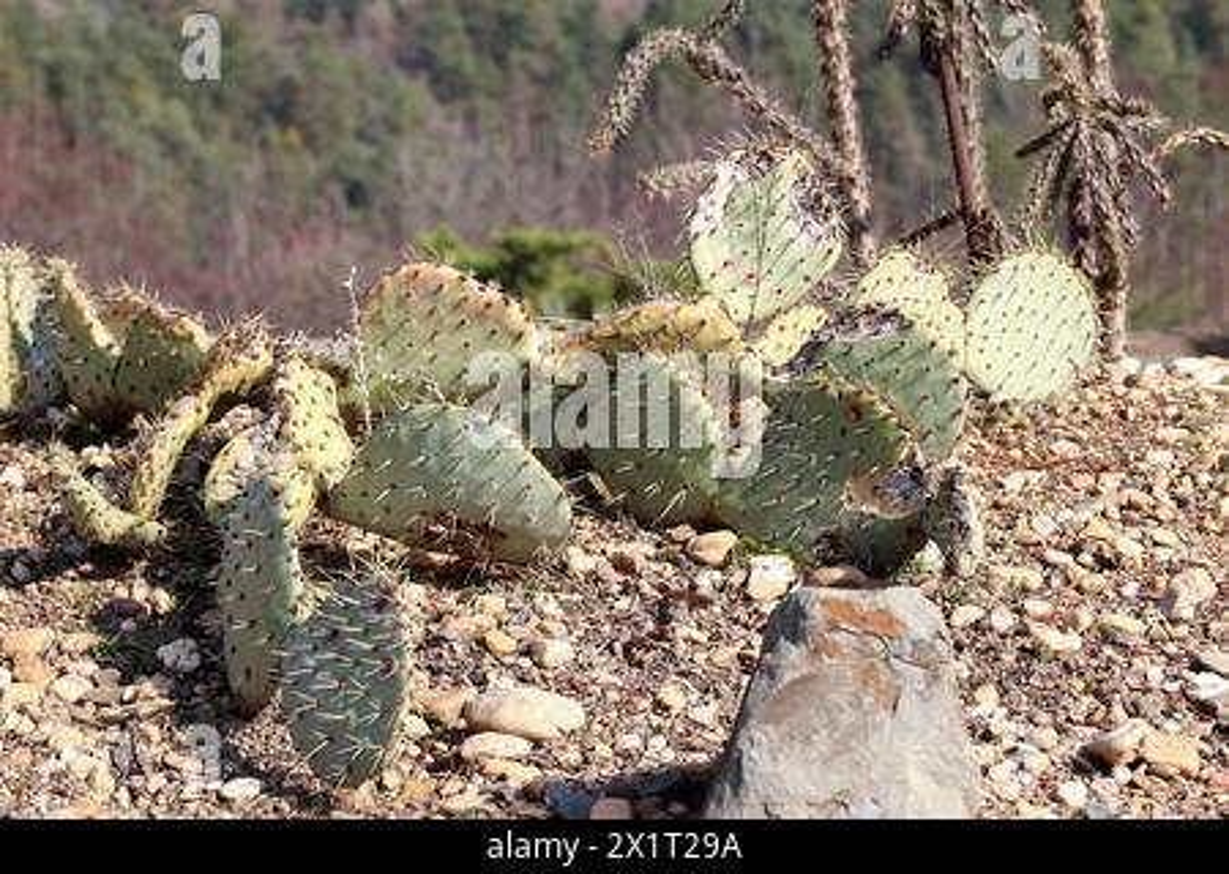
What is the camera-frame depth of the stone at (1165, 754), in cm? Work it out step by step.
Edges: (1139, 753), (1199, 753)
Actual span across the view ≈ 9.8 cm
Apparent span = 1199 − 1139 = 60 px
Focal length ≈ 2340 px
Distance from the camera = focal length × actual span ÷ apparent span = 2340 × 9.8 ÷ 60 = 382.2 cm
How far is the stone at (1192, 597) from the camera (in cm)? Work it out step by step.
Edges: (1163, 593), (1215, 592)
Actual span across the view ≈ 9.6 cm
Apparent span = √((1215 − 1163)² + (593 − 592)²) = 52 px
Distance from the camera = focal length × actual span ÷ apparent span = 2340 × 9.6 ÷ 52 = 432.0 cm
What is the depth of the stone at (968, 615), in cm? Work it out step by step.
Edges: (948, 618), (984, 614)
Actual span across the view ≈ 6.6 cm
Apparent span = √((984 − 948)² + (618 − 614)²) = 36 px
Distance from the camera = focal length × actual span ÷ apparent span = 2340 × 6.6 ÷ 36 = 429.0 cm
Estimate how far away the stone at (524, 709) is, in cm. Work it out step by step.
Edges: (467, 703), (585, 721)
Actual span across the view ≈ 19.7 cm
Apparent span = √((585 − 467)² + (721 − 703)²) = 119 px
Distance from the camera = focal length × actual span ÷ apparent span = 2340 × 19.7 ÷ 119 = 387.4 cm
